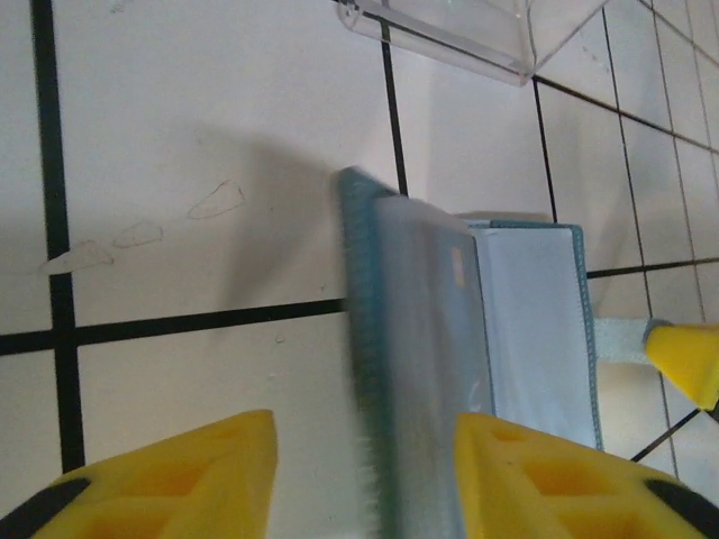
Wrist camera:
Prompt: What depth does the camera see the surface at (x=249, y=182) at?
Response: I'd say 117 mm.

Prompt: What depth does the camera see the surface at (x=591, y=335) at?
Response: I'd say 199 mm.

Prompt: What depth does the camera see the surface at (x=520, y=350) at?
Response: I'd say 165 mm.

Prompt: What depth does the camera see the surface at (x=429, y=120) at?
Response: I'd say 164 mm.

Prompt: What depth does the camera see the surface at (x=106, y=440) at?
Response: I'd say 90 mm.

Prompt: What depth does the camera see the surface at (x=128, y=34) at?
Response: I'd say 102 mm.

